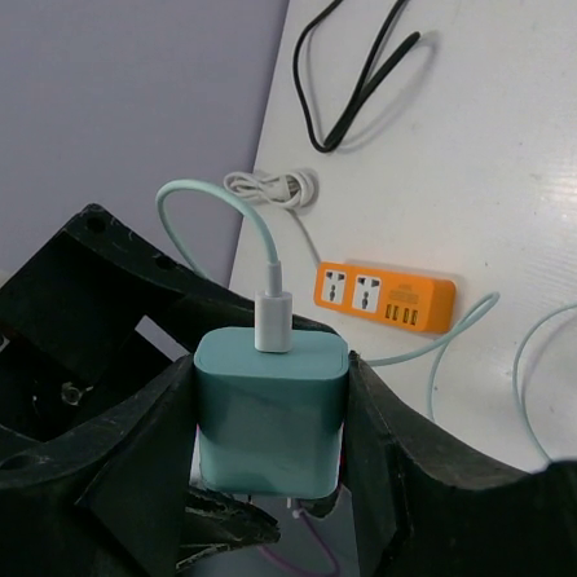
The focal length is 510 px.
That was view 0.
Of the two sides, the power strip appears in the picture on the right.
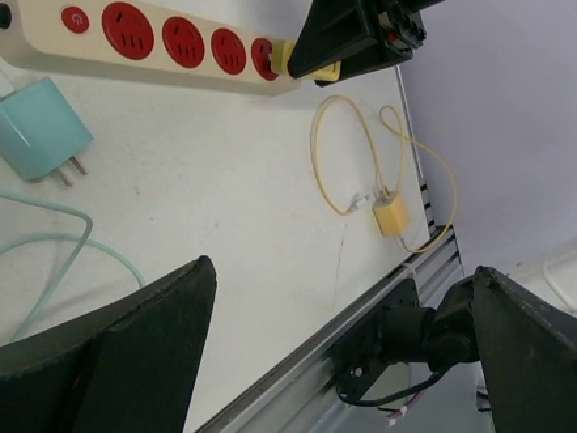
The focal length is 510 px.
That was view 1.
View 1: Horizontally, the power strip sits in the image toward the left.
